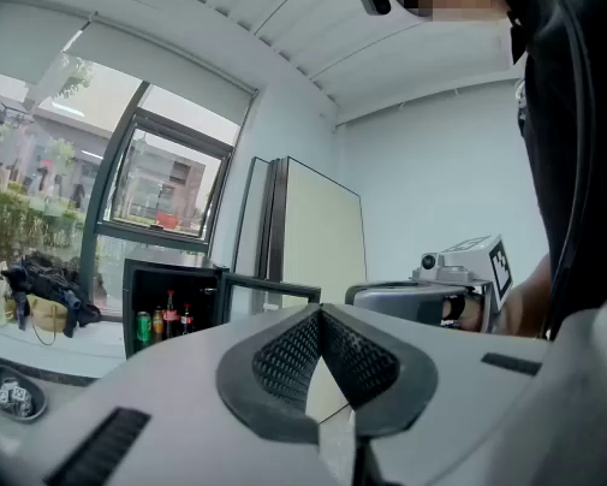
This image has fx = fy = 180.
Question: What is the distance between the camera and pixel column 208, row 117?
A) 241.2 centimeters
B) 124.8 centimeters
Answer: B) 124.8 centimeters

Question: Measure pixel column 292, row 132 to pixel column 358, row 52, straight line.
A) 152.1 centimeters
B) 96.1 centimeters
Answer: B) 96.1 centimeters

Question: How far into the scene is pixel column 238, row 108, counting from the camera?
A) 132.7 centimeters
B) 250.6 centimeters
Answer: A) 132.7 centimeters

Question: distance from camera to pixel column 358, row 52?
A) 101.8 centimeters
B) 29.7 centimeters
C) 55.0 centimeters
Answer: A) 101.8 centimeters

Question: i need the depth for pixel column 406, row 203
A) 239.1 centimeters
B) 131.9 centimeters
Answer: B) 131.9 centimeters

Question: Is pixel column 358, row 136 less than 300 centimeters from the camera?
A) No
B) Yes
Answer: B) Yes

